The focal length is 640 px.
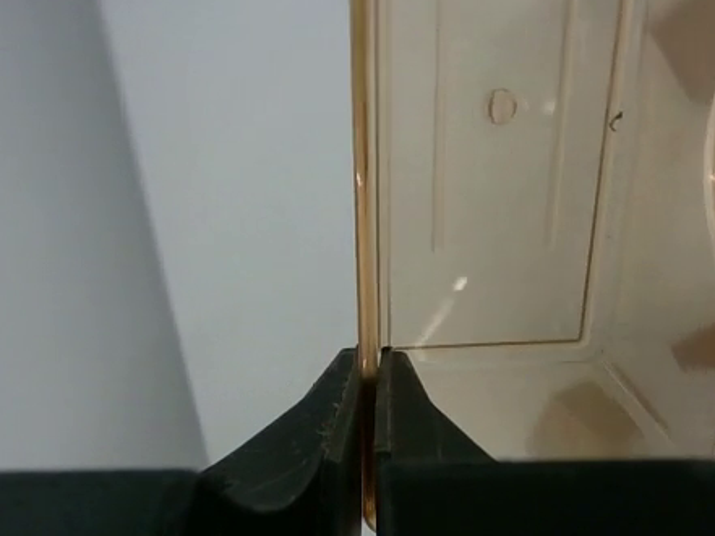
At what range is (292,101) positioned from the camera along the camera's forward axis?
390mm

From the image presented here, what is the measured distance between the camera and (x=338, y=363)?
13.1cm

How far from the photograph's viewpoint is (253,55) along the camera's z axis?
415mm

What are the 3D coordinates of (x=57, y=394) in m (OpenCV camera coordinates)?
(-0.278, 0.118, 0.605)

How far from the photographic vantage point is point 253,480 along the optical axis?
0.073m

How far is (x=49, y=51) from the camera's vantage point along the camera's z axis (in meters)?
0.686

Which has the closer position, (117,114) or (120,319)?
(120,319)

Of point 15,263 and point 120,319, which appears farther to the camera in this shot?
point 120,319

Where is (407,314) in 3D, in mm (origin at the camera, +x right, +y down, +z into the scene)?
(14, 13, 172)

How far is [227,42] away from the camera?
0.436 meters

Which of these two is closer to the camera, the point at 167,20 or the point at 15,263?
the point at 167,20

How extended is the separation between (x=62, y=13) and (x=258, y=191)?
43.2cm

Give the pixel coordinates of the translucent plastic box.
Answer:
(501, 138)

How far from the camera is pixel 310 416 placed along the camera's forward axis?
0.325 ft

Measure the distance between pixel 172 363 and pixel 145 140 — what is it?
0.770ft

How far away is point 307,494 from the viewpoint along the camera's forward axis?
6.5cm

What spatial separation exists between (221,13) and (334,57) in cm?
12.5

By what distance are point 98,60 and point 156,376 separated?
1.150 ft
